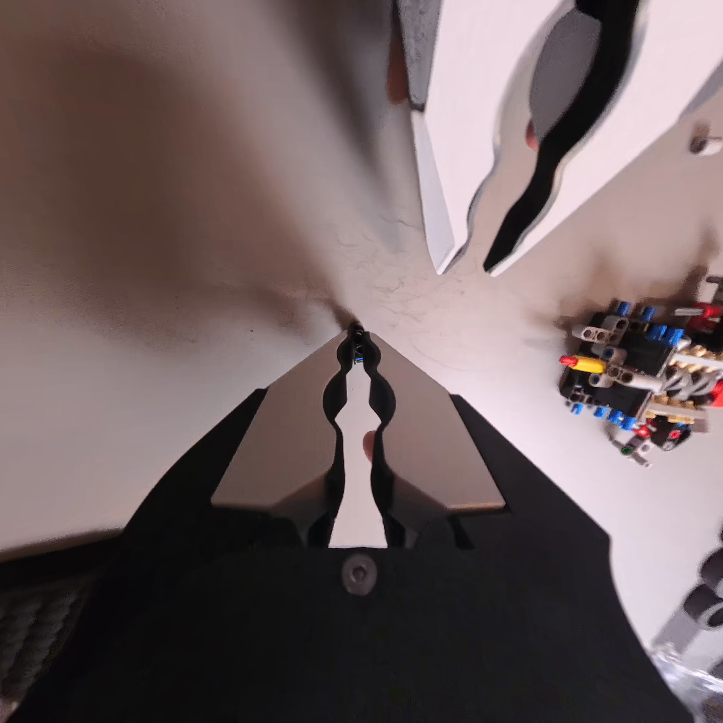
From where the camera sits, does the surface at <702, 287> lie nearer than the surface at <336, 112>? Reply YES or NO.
NO
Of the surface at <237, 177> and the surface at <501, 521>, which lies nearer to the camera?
surface at <501, 521>
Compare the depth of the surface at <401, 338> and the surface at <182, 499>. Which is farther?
surface at <401, 338>
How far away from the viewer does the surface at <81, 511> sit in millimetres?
192
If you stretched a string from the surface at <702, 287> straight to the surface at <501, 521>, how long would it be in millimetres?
220
